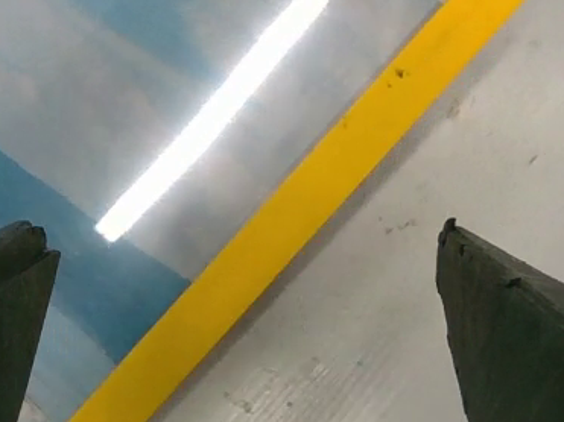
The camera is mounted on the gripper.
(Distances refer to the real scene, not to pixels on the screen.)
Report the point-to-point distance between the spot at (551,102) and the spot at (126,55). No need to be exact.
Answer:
20 centimeters
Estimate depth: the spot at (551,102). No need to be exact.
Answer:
31 centimeters
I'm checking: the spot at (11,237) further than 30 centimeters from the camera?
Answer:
no
